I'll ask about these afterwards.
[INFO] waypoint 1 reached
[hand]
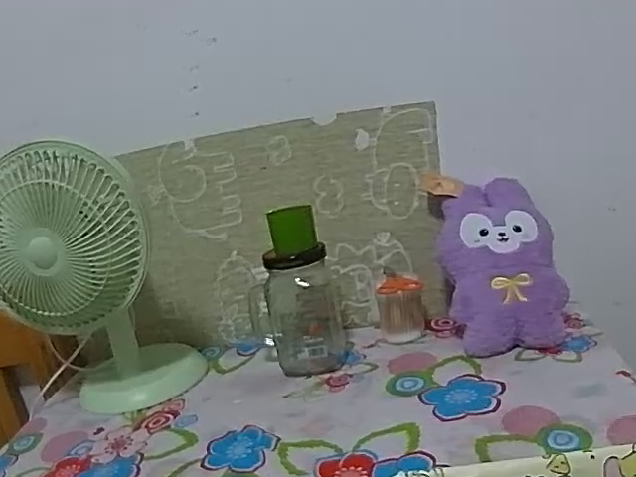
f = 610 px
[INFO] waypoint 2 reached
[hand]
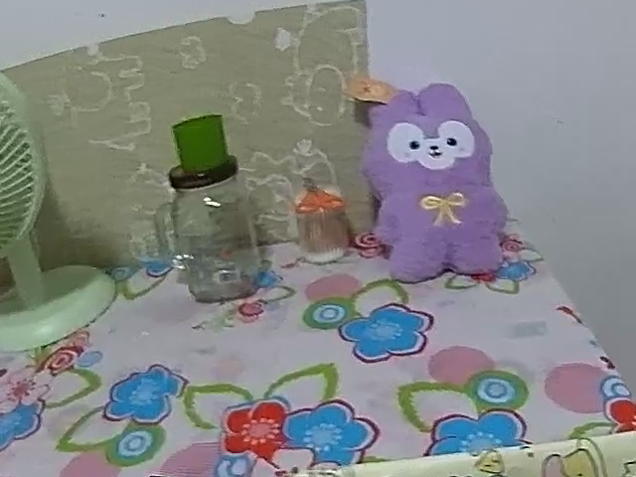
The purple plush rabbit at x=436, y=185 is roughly 124 mm across.
